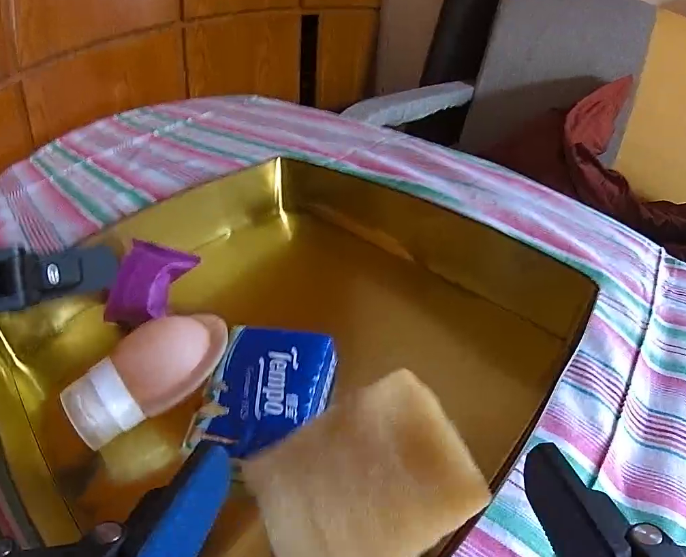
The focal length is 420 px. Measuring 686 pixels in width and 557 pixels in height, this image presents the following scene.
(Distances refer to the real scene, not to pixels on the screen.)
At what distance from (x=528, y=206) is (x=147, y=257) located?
33.8cm

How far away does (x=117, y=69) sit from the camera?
27.78 inches

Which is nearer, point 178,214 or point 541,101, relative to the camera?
point 178,214

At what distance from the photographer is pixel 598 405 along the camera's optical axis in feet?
0.650

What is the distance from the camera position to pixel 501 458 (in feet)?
0.583

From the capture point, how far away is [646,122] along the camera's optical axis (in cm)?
67.5

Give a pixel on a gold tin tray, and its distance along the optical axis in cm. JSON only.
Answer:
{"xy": [447, 276], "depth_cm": 28.6}

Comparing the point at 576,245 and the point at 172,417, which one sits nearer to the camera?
the point at 172,417

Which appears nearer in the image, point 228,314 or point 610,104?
point 228,314

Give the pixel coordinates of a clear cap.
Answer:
(103, 405)

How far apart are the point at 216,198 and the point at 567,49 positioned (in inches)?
34.14

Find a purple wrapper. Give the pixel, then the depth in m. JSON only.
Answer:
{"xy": [144, 276], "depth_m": 0.237}

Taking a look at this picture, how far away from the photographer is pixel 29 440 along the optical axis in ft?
0.565

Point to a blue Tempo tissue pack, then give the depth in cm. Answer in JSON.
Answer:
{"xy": [281, 392], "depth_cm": 16.8}

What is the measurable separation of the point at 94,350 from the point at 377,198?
22.4 cm

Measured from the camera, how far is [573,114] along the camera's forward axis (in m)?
0.635

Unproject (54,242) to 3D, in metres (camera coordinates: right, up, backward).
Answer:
(-0.284, 0.045, -0.340)

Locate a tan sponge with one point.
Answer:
(372,481)

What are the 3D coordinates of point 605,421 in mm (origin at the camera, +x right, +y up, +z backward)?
(145, -76, -189)

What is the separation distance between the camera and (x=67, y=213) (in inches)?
15.18

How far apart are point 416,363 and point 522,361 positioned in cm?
6.5

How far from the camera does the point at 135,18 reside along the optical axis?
0.672m
